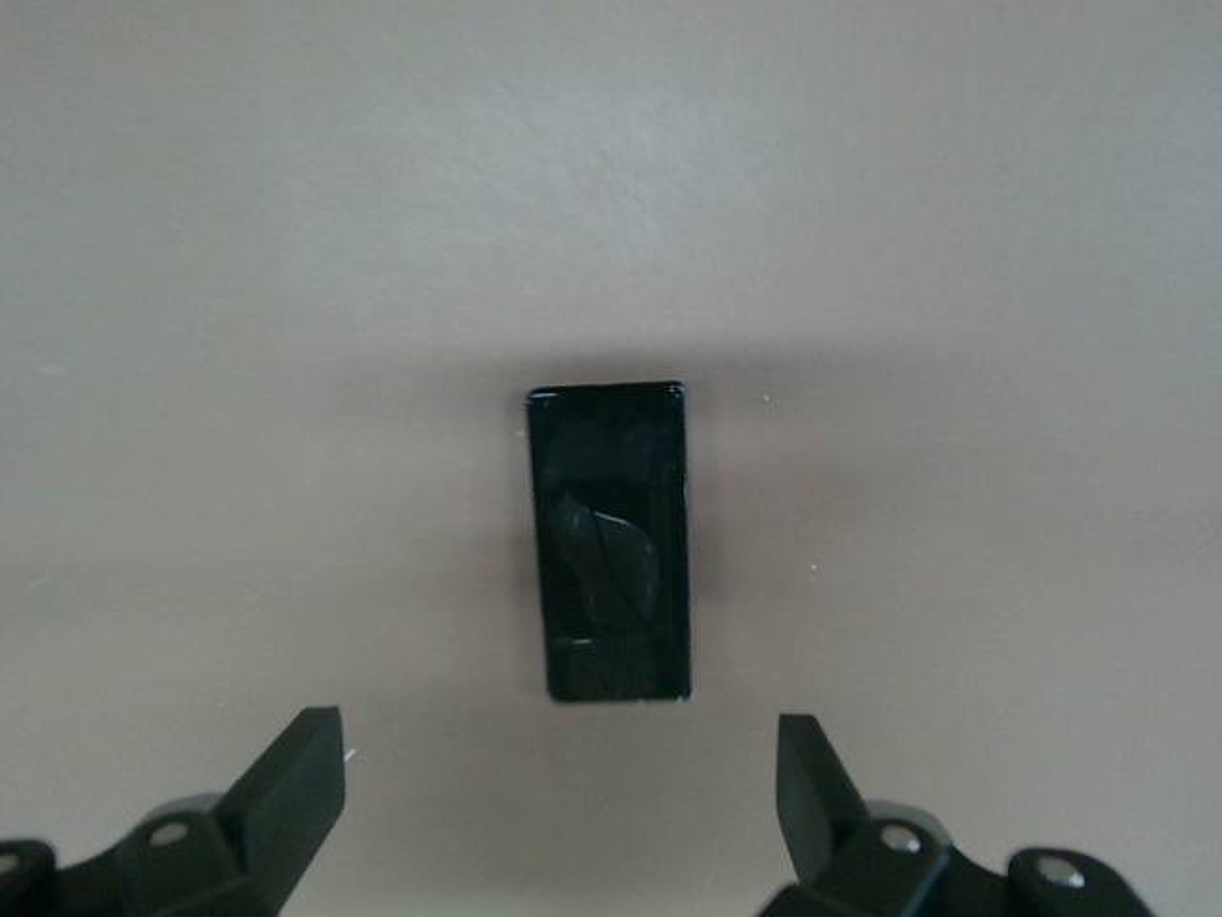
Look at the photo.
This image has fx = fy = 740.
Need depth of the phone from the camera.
340 mm
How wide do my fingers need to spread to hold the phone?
71 mm
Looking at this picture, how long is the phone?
157 mm
